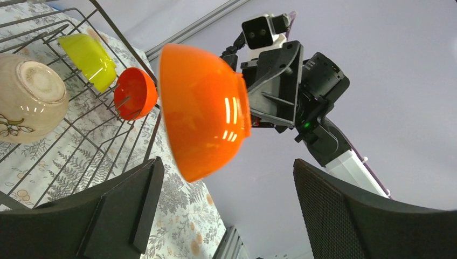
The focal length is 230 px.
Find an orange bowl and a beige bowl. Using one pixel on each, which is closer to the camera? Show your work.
Orange bowl: at (202, 88), depth ≈ 15.4 cm
Beige bowl: at (34, 97), depth ≈ 27.2 cm
Compare the depths: 15.4 < 27.2
Closer to the camera: orange bowl
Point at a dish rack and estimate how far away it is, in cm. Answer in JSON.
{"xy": [97, 145], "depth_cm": 44.6}
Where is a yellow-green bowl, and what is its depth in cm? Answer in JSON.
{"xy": [84, 50], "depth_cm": 38.8}
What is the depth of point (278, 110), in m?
0.267
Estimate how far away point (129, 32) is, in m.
0.721
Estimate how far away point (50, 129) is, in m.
0.312
